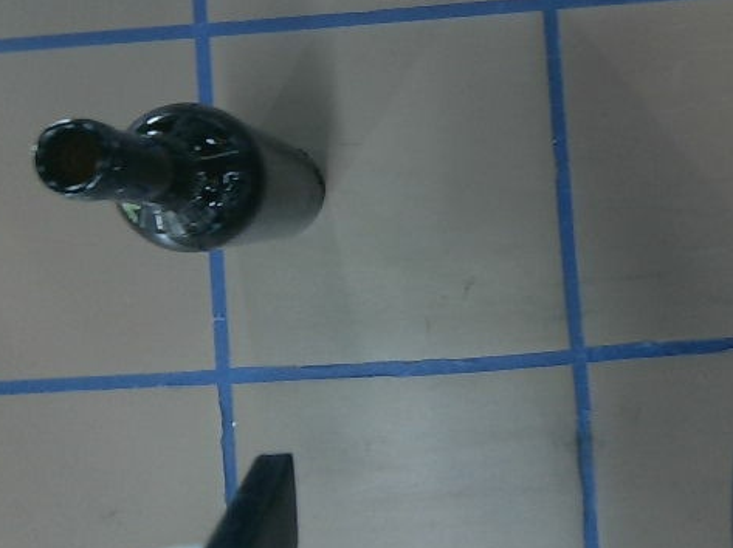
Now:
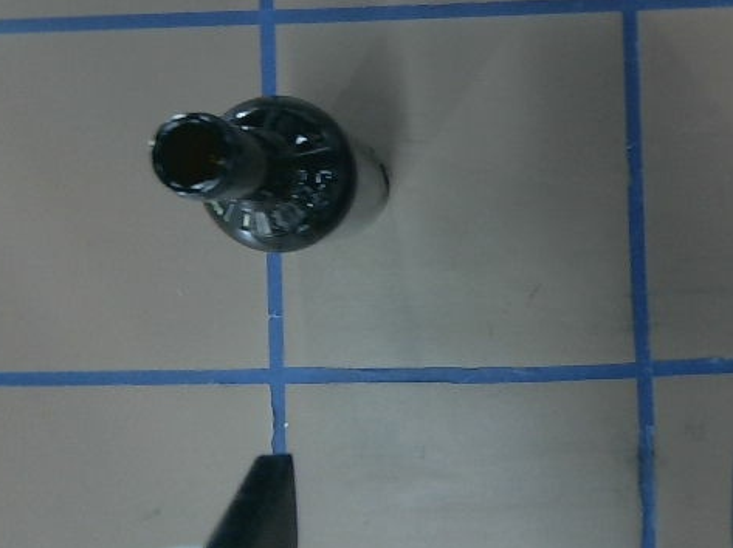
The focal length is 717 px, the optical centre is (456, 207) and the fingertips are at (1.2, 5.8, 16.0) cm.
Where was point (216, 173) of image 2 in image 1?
[96, 175]
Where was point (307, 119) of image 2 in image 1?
[216, 125]
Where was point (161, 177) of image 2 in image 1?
[44, 179]
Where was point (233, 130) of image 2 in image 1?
[123, 136]
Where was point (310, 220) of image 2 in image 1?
[222, 219]
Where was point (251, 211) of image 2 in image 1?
[161, 213]
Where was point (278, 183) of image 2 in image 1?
[180, 185]
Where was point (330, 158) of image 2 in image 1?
[238, 160]
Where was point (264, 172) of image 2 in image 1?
[170, 175]
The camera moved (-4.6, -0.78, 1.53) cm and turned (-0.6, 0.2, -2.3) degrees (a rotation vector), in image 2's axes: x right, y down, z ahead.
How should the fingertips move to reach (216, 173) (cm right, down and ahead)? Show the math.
In image 1: (96, 175)
Lens distortion: small
Without the rotation = (96, 175) rotated by (0.6, -0.2, 2.3) degrees = (94, 153)
Parallax in x = 94 - 216 = -122 px
Pixels from centre = 94 - 456 = -362 px
Depth = (focal length * move right - pixels from centre * move ahead) / parallax = (717 * (-4.6) - (-362) * 1.53) / (-122) = (-3298.2 - (-553.86)) / (-122) = -2744.34 / (-122) = 22.5 cm
Right of the camera = (x - centre x) * depth / focal length = (216 - 456) * 22.5 / 717 = -7.5 cm
Down from the camera = (y - centre y) * depth / focal length = (173 - 207) * 22.5 / 717 = -1.1 cm
Offset = (right, down, depth) - fingertips = (-7.5, -1.1, 22.5) - (1.2, 5.8, 16.0) = (-8.7, -6.9, 6.5) cm
Between the fingers? no
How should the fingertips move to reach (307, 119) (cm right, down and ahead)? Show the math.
In image 1: (216, 125)
Lens distortion: small
Without the rotation = (216, 125) rotated by (0.6, -0.2, 2.3) degrees = (217, 108)
Parallax in x = 217 - 307 = -90 px
Pixels from centre = 217 - 456 = -239 px
Depth = (focal length * move right - pixels from centre * move ahead) / parallax = (717 * (-4.6) - (-239) * 1.53) / (-90) = (-3298.2 - (-365.67)) / (-90) = -2932.53 / (-90) = 32.6 cm
Right of the camera = (x - centre x) * depth / focal length = (307 - 456) * 32.6 / 717 = -6.8 cm
Down from the camera = (y - centre y) * depth / focal length = (119 - 207) * 32.6 / 717 = -4.0 cm
Offset = (right, down, depth) - fingertips = (-6.8, -4.0, 32.6) - (1.2, 5.8, 16.0) = (-8.0, -9.8, 16.6) cm
Between the fingers? no
